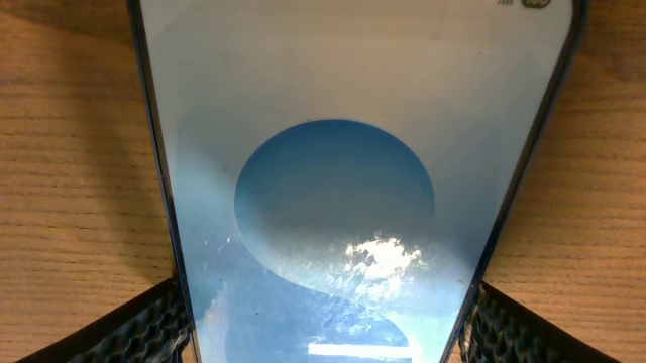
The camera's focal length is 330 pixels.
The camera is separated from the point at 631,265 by 0.087 meters.
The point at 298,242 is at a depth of 0.079 meters.
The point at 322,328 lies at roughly 0.091 meters from the camera.
